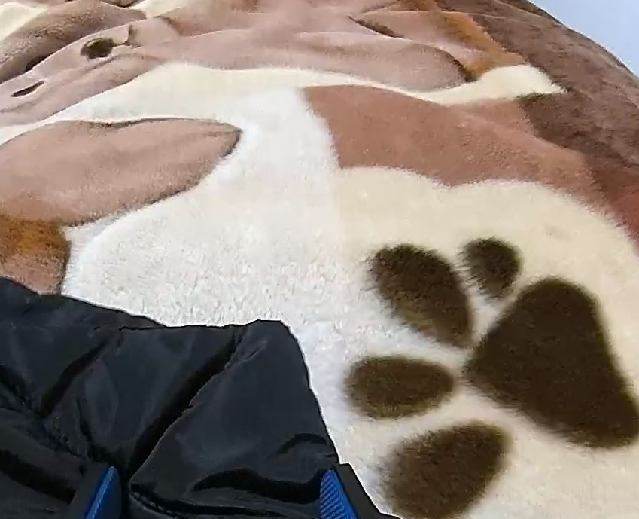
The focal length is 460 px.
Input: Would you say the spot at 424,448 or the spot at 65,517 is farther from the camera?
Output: The spot at 424,448 is more distant.
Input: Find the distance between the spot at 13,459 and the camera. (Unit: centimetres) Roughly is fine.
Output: 10 cm from the camera.
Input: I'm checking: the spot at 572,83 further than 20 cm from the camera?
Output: yes
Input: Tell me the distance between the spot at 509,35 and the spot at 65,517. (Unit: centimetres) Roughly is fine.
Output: Approximately 48 cm.
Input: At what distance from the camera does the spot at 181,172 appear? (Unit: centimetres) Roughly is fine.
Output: Estimated at 22 cm.
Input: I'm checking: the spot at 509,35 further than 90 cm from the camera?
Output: no
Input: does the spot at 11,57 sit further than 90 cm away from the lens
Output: no
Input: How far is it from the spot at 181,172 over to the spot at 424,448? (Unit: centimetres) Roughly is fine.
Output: Roughly 16 cm.
